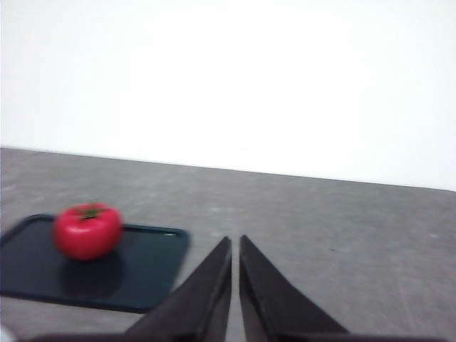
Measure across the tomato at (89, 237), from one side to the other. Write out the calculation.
True size ≈ 7.3 cm
Edges: (81, 205), (94, 257)
Size in the image = sqrt((94 - 81)^2 + (257 - 205)^2) = 54 px
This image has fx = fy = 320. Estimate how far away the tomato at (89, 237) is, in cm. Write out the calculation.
Depth = focal length * true size / size in the image = 320 * 7.3 / 54 = 43.3 cm
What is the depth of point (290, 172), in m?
0.768
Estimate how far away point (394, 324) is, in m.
0.381
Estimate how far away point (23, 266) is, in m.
0.416
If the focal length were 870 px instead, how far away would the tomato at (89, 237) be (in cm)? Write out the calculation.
Depth = focal length * true size / size in the image = 870 * 7.3 / 54 = 117.6 cm
